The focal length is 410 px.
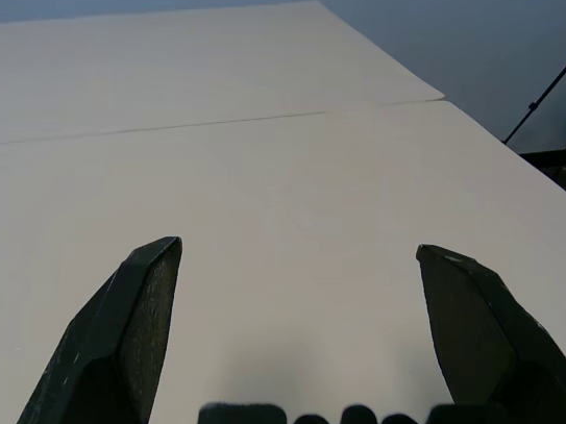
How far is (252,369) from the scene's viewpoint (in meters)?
0.185

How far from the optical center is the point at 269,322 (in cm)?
20.5

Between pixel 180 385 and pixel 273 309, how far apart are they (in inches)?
2.31

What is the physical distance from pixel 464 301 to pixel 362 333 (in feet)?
0.367

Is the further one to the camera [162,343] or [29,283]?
[29,283]

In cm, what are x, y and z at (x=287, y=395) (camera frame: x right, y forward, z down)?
(0.2, 17.6, 8.0)

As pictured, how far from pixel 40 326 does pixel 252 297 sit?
0.109 m

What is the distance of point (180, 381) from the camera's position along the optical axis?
180 millimetres

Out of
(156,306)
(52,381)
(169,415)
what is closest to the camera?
(52,381)

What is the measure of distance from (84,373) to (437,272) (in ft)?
0.288

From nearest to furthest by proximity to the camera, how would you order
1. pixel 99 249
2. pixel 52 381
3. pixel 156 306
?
pixel 52 381 < pixel 156 306 < pixel 99 249

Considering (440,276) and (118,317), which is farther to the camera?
(440,276)

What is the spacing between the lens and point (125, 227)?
26.2cm

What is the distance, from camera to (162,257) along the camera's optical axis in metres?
0.100

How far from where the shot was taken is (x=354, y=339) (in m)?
0.199

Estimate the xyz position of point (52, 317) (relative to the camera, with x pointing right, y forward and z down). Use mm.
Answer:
(-119, 205, 54)

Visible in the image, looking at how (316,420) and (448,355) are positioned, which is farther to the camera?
(448,355)

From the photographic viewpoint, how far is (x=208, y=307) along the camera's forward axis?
21.2 centimetres

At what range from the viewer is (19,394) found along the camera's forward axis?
17.3 cm

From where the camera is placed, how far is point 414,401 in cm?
17.5

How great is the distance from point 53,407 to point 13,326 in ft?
0.582

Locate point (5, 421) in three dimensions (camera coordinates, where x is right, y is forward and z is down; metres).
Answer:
(-0.116, 0.164, 0.088)

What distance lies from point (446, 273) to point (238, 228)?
171mm
